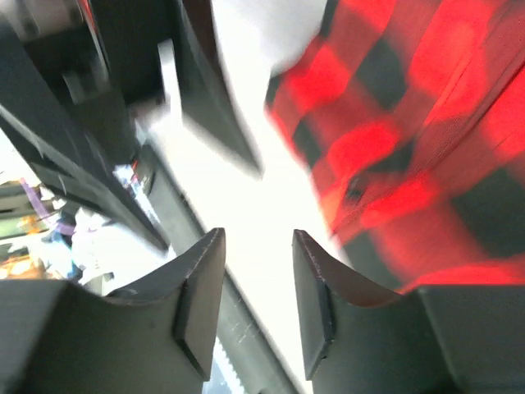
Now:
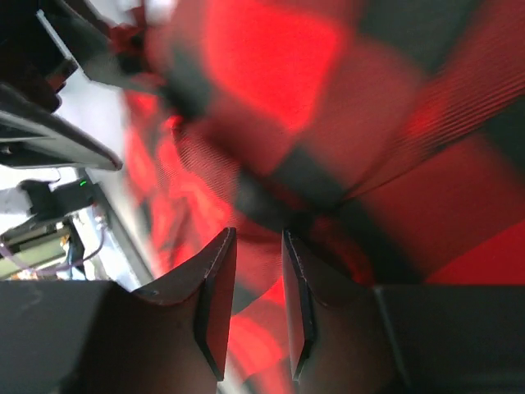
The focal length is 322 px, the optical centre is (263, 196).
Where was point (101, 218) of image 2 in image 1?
[138, 177]
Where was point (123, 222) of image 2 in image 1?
[182, 177]
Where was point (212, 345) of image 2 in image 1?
on the gripper
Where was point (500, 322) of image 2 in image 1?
on the gripper
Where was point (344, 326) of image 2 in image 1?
on the gripper
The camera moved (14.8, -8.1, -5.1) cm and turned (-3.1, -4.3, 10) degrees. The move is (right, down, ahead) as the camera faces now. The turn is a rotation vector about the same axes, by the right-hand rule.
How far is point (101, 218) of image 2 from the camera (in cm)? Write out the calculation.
Match in image 1: (138, 177)
Lens distortion: small
Corrected for the turn = (138, 177) rotated by (3.1, 4.3, -10) degrees = (162, 180)
Parallax in x = 162 - 101 = 61 px
Pixels from centre = 162 - 263 = -101 px
Depth = (focal length * move right - pixels from centre * move ahead) / parallax = (322 * 14.8 - (-101) * (-5.1)) / 61 = (4765.6 - 515.1) / 61 = 4250.5 / 61 = 69.7 cm
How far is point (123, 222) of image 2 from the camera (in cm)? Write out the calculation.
Match in image 1: (182, 177)
Lens distortion: small
Corrected for the turn = (182, 177) rotated by (3.1, 4.3, -10) degrees = (203, 172)
Parallax in x = 203 - 123 = 80 px
Pixels from centre = 203 - 263 = -60 px
Depth = (focal length * move right - pixels from centre * move ahead) / parallax = (322 * 14.8 - (-60) * (-5.1)) / 80 = (4765.6 - 306) / 80 = 4459.6 / 80 = 55.7 cm
